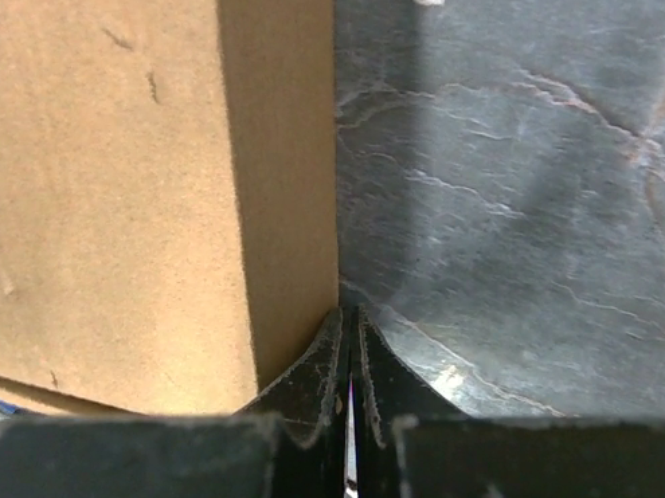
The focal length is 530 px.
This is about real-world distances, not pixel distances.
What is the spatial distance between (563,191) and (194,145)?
8.0 cm

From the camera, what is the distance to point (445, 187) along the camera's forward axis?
12.7 cm

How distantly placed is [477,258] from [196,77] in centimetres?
7.9

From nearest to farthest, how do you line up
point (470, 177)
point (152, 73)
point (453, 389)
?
1. point (152, 73)
2. point (470, 177)
3. point (453, 389)

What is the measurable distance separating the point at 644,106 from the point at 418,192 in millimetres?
52

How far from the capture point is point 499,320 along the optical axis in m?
0.136

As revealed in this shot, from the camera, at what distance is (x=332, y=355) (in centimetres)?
10.8

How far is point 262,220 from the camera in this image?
10.3 centimetres

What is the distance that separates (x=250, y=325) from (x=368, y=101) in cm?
6.0

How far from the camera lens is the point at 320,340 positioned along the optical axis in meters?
0.117

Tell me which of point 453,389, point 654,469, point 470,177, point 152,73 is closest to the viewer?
point 654,469

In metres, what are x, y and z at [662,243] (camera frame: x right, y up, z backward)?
(0.074, 0.001, -0.113)

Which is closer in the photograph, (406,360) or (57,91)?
(57,91)

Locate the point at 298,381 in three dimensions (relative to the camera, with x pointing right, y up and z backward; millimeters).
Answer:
(-6, -24, -93)

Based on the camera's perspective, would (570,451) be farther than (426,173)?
No

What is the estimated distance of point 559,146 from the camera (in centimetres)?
11.3

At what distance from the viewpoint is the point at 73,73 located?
10.0 cm

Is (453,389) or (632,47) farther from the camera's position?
(453,389)

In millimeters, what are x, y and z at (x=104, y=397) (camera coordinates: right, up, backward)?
(-56, -37, -130)

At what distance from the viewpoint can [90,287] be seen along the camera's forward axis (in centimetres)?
11.8

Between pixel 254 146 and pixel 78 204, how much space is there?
0.042m

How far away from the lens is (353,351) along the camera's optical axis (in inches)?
4.43

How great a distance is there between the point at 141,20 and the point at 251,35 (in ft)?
0.060
